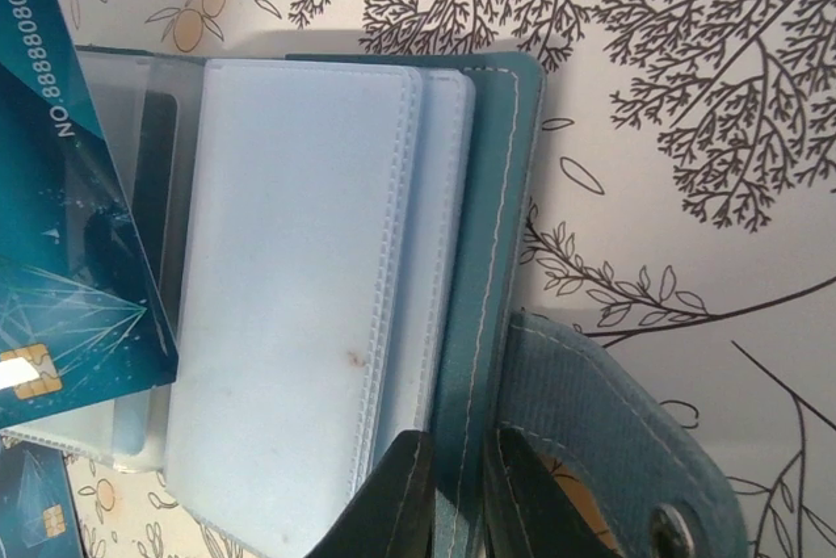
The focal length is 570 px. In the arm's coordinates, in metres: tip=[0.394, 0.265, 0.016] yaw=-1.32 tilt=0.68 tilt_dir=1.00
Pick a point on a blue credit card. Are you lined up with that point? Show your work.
Blue credit card: pixel (1, 176)
Where the gripper would land if lowered straight down: (466, 460)
Error right in the image ≈ -0.074 m
Error up in the image ≈ 0.050 m
Image right, in the arm's axes = (cos(yaw), sin(yaw)) = (cos(-1.32), sin(-1.32)) = (0.248, -0.969)
Image up, in the arm's axes = (-sin(yaw), cos(yaw)) = (0.969, 0.248)
Move = error right × image right + error up × image up = -0.074 × (0.248, -0.969) + 0.050 × (0.969, 0.248) = (0.030, 0.084) m
New position = tip + move = (0.394, 0.265) + (0.030, 0.084) = (0.424, 0.349) m
Distance to move = √(0.030² + 0.084²) = 0.089 m
Lined up (within 0.02 m)? 0.089 ≥ 0.02, so no
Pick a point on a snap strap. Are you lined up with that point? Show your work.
Snap strap: pixel (606, 427)
Where the gripper would land if lowered straight down: (466, 460)
Error right in the image ≈ 0.024 m
Error up in the image ≈ 0.008 m
Image right, in the arm's axes = (cos(yaw), sin(yaw)) = (cos(-1.32), sin(-1.32)) = (0.248, -0.969)
Image up, in the arm's axes = (-sin(yaw), cos(yaw)) = (0.969, 0.248)
Move = error right × image right + error up × image up = 0.024 × (0.248, -0.969) + 0.008 × (0.969, 0.248) = (0.014, -0.021) m
New position = tip + move = (0.394, 0.265) + (0.014, -0.021) = (0.408, 0.244) m
Distance to move = √(0.014² + (-0.021)²) = 0.025 m
Lined up (within 0.02 m)? 0.025 ≥ 0.02, so no
